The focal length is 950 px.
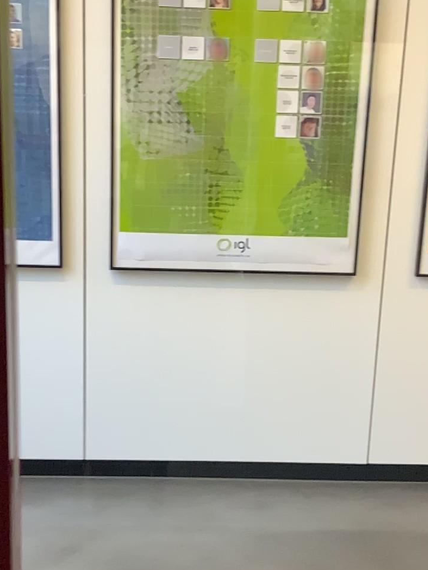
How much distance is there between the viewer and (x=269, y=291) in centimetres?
356

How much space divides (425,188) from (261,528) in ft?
4.50

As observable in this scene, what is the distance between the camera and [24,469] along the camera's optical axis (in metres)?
3.52

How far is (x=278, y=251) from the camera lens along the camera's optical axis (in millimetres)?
3484

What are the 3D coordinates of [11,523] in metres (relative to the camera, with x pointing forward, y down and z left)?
(1.60, 0.41, 0.34)

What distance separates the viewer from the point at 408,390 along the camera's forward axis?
3.69 m

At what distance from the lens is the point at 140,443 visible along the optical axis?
12.0 feet

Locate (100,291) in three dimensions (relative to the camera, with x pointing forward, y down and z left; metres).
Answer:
(3.41, 0.02, 0.41)

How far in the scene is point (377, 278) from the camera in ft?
11.7

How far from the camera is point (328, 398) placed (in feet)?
12.0

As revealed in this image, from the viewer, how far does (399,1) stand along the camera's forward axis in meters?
3.34

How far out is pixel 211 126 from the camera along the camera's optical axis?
11.1 ft

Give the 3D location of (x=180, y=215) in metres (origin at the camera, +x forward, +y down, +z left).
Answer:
(3.43, -0.25, 0.12)
